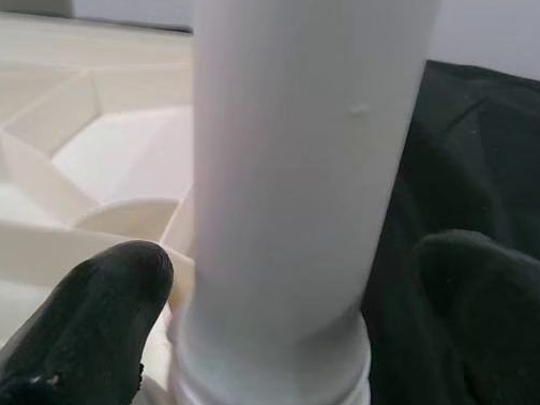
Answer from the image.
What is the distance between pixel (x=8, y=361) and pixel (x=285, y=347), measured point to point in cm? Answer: 5.3
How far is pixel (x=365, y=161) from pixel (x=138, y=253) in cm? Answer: 4.7
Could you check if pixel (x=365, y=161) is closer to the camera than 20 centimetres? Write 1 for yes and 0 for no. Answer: 1
